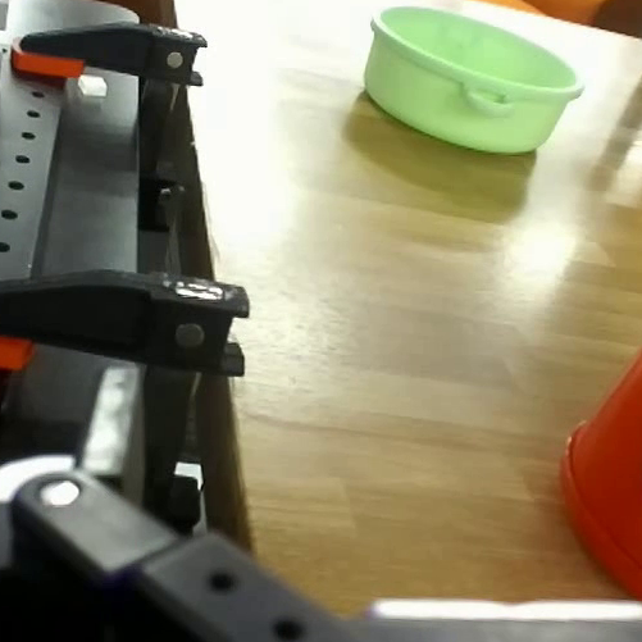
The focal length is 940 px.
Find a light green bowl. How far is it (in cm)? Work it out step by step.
Position in the image: (463, 80)
Edges: (373, 44), (557, 118)
Apparent size = √((557 - 373)² + (118 - 44)²) = 198 px
Physical size ≈ 13.3 cm
Depth = focal length × physical size / apparent size = 940 × 13.3 / 198 = 63.1 cm
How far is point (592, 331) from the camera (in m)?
0.459
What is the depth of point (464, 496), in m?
0.332
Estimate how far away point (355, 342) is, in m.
0.399
